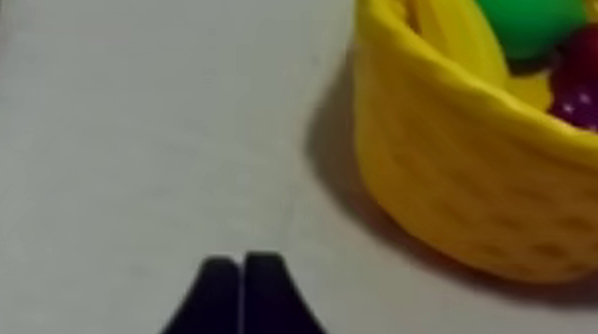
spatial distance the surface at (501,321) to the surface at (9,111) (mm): 239
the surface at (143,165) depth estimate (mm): 339
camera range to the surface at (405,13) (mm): 397
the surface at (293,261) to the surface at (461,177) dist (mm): 81
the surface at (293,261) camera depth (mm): 325
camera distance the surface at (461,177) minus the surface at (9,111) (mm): -51
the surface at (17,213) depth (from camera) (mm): 309
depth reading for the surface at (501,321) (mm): 325
